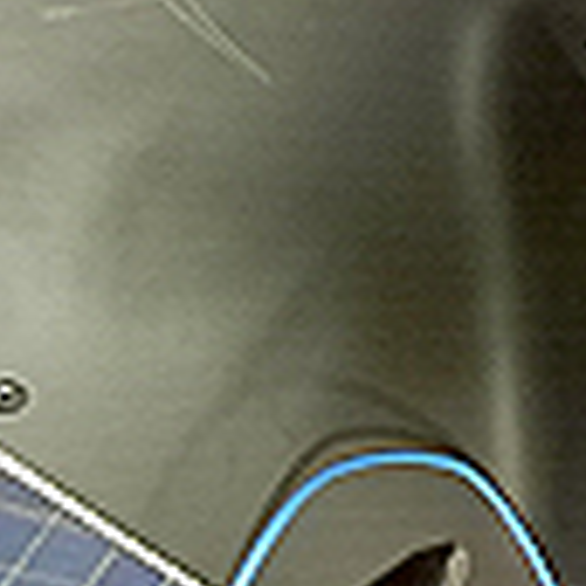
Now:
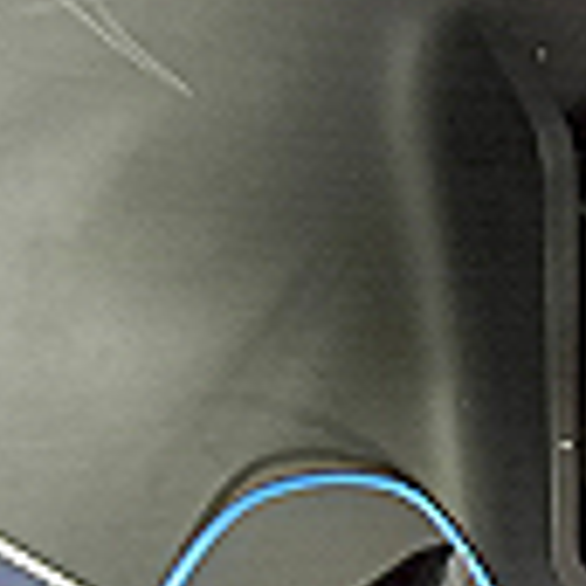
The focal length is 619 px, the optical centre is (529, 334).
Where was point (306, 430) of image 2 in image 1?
[371, 409]
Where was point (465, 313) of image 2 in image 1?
[526, 296]
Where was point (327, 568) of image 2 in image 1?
[389, 546]
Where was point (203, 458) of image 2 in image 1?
[276, 436]
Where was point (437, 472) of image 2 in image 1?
[494, 451]
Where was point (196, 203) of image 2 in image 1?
[274, 187]
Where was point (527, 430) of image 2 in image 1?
out of view
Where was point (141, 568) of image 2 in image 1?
[217, 542]
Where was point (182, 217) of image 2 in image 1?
[261, 200]
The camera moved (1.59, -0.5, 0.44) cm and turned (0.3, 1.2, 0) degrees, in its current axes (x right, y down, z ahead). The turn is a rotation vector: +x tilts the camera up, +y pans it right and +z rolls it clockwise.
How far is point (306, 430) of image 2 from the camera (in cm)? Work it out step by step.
In image 1: (371, 409)
Lens distortion: small
Without the rotation = (371, 409) rotated by (-0.3, -1.2, 0) degrees = (357, 413)
Disparity in x = 357 − 306 = 51 px
Pixels from centre = 357 − 529 = -172 px
Depth = (focal length × move right − pixels from centre × move ahead) / disparity = (619 × 1.59 − (-172) × 0.44) / 51 = (984.21 − (-75.68)) / 51 = 1059.89 / 51 = 20.8 cm
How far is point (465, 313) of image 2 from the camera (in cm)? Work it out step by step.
In image 1: (526, 296)
Lens distortion: small
Without the rotation = (526, 296) rotated by (-0.3, -1.2, 0) degrees = (513, 299)
Disparity in x = 513 − 465 = 48 px
Pixels from centre = 513 − 529 = -16 px
Depth = (focal length × move right − pixels from centre × move ahead) / disparity = (619 × 1.59 − (-16) × 0.44) / 48 = (984.21 − (-7.04)) / 48 = 991.25 / 48 = 20.7 cm
